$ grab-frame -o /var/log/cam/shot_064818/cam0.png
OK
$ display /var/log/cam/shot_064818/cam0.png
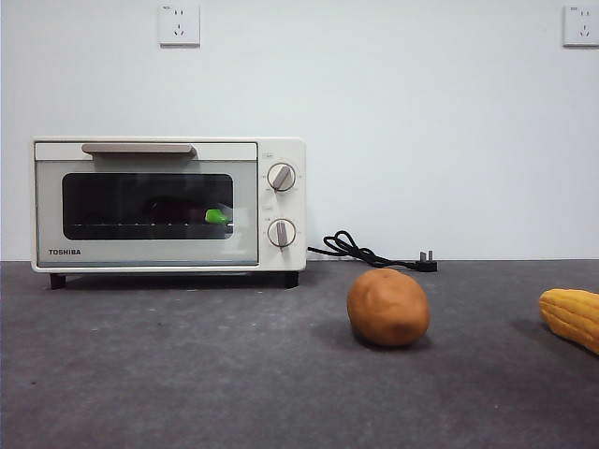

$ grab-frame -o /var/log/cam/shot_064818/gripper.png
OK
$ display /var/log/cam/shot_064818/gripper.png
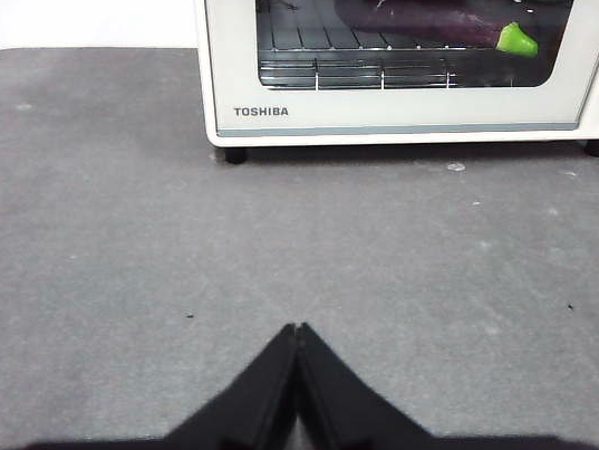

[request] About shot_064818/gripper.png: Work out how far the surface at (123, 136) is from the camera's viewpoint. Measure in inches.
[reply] 18.5
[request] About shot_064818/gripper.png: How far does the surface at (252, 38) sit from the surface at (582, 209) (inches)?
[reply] 10.6
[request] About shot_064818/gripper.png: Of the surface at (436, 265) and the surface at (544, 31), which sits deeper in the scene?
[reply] surface at (544, 31)
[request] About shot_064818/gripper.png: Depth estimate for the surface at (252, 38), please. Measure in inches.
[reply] 14.1
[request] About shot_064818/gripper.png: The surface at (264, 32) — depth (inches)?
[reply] 14.0
